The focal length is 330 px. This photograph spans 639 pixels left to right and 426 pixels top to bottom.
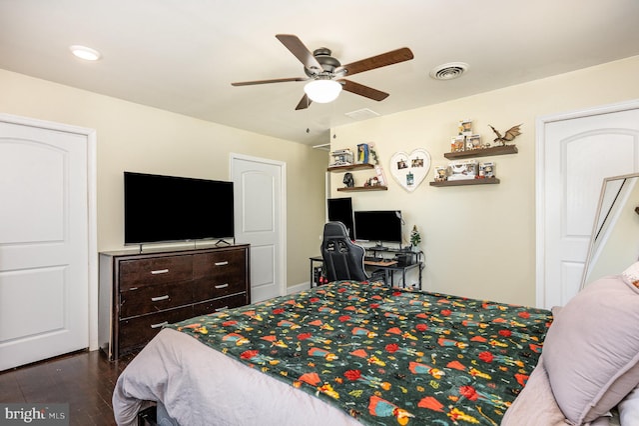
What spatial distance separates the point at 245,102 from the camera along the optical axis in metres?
3.52

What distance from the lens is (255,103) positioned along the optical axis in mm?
3547

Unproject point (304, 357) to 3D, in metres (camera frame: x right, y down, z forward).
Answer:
(-0.06, 0.56, 1.28)

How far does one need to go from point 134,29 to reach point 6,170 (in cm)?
173

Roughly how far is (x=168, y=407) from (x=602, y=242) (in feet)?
10.8

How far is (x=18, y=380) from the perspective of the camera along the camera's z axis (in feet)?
8.38

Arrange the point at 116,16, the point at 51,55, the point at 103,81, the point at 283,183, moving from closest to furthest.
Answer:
1. the point at 116,16
2. the point at 51,55
3. the point at 103,81
4. the point at 283,183

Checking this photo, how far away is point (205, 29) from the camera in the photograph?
2.16m

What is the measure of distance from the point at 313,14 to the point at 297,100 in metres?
1.47

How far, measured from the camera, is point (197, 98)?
3.39 m

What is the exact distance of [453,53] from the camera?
252 centimetres

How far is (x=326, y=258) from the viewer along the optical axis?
346 cm

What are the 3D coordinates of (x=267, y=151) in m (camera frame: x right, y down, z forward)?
(-0.79, -0.92, 4.93)

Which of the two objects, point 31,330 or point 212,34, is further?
point 31,330

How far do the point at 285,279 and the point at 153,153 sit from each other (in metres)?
2.63

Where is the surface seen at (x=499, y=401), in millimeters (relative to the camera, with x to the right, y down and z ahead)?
(524, 547, 953)

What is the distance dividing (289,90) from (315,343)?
2.51 metres

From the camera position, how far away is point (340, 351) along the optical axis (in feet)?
4.37

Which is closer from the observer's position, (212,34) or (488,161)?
(212,34)

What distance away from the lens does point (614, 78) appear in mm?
2717

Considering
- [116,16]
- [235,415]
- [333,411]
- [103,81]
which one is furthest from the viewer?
[103,81]

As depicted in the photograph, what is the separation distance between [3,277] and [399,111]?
4.17 meters

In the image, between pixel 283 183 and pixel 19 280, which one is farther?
pixel 283 183
